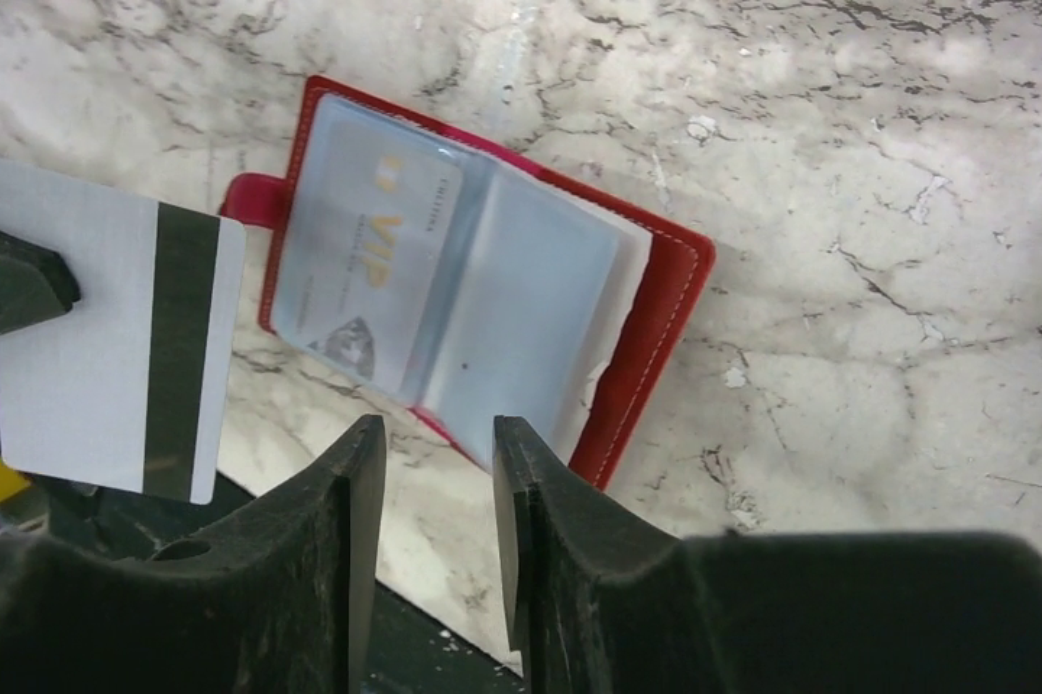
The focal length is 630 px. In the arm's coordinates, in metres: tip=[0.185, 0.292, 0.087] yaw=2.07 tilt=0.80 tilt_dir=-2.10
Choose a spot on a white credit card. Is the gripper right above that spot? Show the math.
White credit card: at (109, 372)
Going straight down, the gripper lands at: (528, 375)
Error right in the image ≈ -0.074 m
Error up in the image ≈ 0.013 m
Image right, in the arm's axes = (cos(yaw), sin(yaw)) = (cos(2.07), sin(2.07)) = (-0.479, 0.878)
Image up, in the arm's axes = (-sin(yaw), cos(yaw)) = (-0.878, -0.479)
Move = error right × image right + error up × image up = -0.074 × (-0.479, 0.878) + 0.013 × (-0.878, -0.479) = (0.024, -0.071) m
New position = tip + move = (0.185, 0.292) + (0.024, -0.071) = (0.209, 0.221) m
Distance to move = √(0.024² + (-0.071)²) = 0.075 m
Lined up (within 0.02 m)? 0.075 ≥ 0.02, so no
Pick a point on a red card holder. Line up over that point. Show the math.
Red card holder: at (258, 194)
Going straight down, the gripper lands at: (528, 375)
Error right in the image ≈ -0.110 m
Error up in the image ≈ 0.058 m
Image right, in the arm's axes = (cos(yaw), sin(yaw)) = (cos(2.07), sin(2.07)) = (-0.479, 0.878)
Image up, in the arm's axes = (-sin(yaw), cos(yaw)) = (-0.878, -0.479)
Move = error right × image right + error up × image up = -0.110 × (-0.479, 0.878) + 0.058 × (-0.878, -0.479) = (0.002, -0.124) m
New position = tip + move = (0.185, 0.292) + (0.002, -0.124) = (0.187, 0.168) m
Distance to move = √(0.002² + (-0.124)²) = 0.124 m
Already lined up (within 0.02 m)? 0.124 ≥ 0.02, so no
